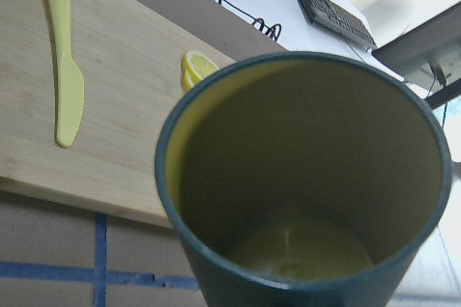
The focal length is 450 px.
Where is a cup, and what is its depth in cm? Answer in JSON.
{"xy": [308, 250], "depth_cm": 17.8}
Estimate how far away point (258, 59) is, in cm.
13.8
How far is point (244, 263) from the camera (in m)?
0.181
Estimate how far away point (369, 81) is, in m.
0.135
